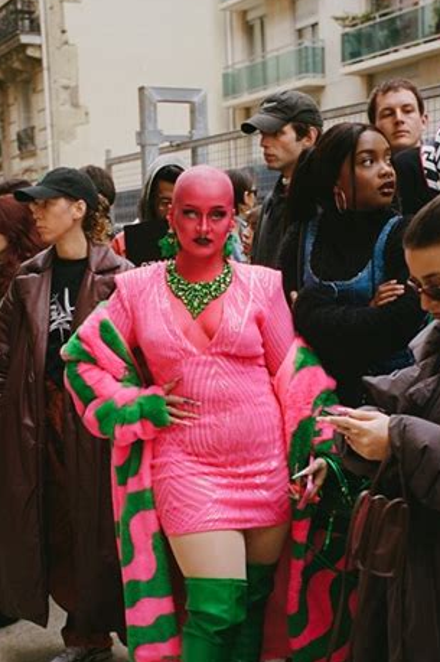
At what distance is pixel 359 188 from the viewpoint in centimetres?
295

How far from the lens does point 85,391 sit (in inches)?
117

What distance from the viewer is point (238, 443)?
283cm

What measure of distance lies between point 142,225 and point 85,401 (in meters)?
1.79

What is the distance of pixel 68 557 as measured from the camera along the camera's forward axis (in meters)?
3.92

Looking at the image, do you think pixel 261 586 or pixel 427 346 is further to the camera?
pixel 261 586

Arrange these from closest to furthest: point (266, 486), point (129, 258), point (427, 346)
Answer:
1. point (427, 346)
2. point (266, 486)
3. point (129, 258)

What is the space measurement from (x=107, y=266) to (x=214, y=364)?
111 cm

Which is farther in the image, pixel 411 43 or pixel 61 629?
pixel 411 43

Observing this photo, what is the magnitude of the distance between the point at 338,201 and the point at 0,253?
2004 mm

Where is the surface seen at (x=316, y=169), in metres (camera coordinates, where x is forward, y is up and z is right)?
(3.01, 0.49, 0.29)

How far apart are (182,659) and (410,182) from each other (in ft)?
5.72

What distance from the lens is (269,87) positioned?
24350 mm

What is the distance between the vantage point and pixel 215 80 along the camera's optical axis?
25406mm

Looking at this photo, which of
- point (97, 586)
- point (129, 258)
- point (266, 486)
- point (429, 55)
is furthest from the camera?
point (429, 55)

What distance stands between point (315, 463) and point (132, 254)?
218cm

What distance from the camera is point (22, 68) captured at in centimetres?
2475

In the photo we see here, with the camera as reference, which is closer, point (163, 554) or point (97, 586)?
point (163, 554)

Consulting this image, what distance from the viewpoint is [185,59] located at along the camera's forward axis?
81.5ft

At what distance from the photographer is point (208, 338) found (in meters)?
2.87

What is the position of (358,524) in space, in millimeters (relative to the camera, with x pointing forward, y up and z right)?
(2115, -420, 301)

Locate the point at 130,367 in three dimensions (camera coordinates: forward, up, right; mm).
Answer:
(2964, -109, -269)

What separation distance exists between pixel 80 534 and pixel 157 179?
177cm
